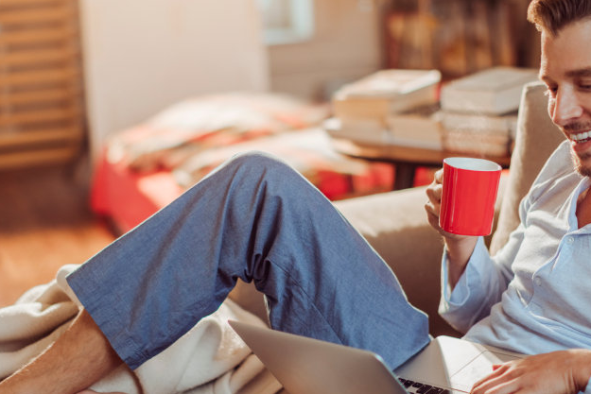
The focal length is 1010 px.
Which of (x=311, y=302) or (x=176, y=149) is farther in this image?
(x=176, y=149)

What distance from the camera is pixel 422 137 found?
7.85 feet

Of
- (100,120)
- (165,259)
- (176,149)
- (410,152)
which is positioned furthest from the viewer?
(100,120)

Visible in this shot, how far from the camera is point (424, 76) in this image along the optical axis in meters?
2.59

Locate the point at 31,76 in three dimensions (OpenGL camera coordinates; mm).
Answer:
(-1193, 547, -4552)

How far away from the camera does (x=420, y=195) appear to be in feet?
6.60

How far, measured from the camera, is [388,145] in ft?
8.00

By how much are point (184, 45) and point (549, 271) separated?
2955 millimetres

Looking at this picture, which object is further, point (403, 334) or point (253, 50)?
point (253, 50)

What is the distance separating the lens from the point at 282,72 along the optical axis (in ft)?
16.6

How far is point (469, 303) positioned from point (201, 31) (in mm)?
2820

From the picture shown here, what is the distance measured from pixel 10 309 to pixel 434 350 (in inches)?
27.5

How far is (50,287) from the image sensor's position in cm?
173

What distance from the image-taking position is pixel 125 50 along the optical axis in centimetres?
410

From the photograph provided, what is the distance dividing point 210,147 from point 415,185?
0.87 metres

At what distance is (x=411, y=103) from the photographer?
2.49 meters

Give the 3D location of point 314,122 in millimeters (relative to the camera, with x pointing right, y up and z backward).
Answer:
(69, 273, -3695)

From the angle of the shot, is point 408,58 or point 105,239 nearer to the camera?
point 105,239

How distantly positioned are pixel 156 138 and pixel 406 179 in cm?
131

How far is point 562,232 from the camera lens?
1515mm

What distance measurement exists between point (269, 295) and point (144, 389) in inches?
10.1

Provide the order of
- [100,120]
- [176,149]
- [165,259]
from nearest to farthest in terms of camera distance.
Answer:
1. [165,259]
2. [176,149]
3. [100,120]

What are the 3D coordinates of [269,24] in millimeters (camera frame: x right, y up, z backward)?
(-137, 892, -5209)
